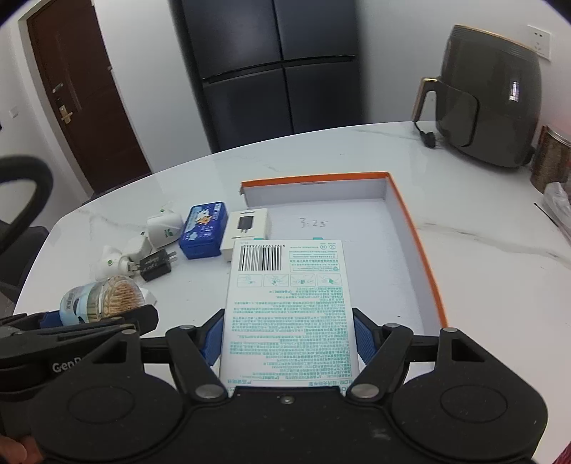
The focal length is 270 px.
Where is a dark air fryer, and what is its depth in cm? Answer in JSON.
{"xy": [486, 87], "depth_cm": 33.3}
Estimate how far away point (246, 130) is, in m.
1.295
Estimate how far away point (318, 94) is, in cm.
121.7
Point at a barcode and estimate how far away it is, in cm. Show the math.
Position in the image: (254, 256)
Endpoints: (239, 258), (281, 257)
Span in the image = sqrt((281 - 239)**2 + (258 - 257)**2) = 42 px
Physical span ~ 2.3 cm
Depth = focal length * physical span / span in the image = 270 * 2.3 / 42 = 14.8 cm
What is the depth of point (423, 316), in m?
0.260
